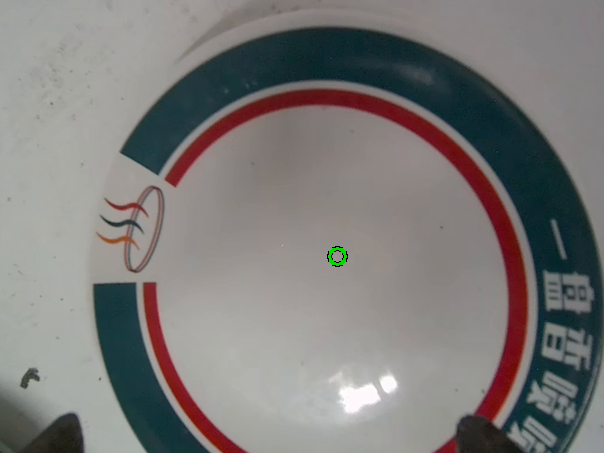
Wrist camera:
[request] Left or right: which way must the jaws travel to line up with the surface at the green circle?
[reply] right
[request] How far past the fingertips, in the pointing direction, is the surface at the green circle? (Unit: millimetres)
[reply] about 67 mm
